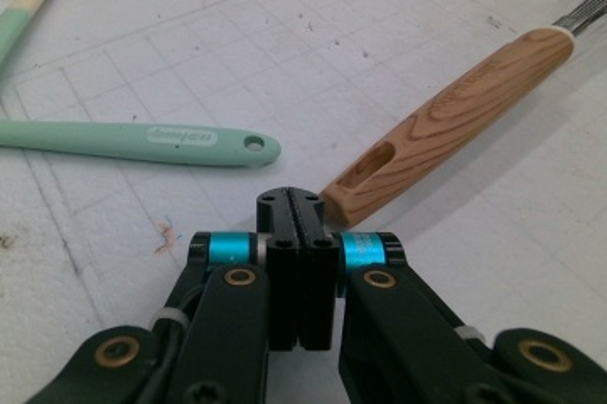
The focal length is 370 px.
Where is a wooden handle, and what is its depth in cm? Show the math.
Pixel: (451, 115)
Edges: (428, 100), (463, 143)
Apparent span = sqrt((463 - 428)**2 + (143 - 100)**2) = 55 px
Actual span ~ 1.8 cm
Depth = focal length * actual span / apparent span = 370 * 1.8 / 55 = 12.1 cm
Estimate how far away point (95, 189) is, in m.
0.122
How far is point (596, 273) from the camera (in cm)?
11.1
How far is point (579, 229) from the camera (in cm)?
11.8
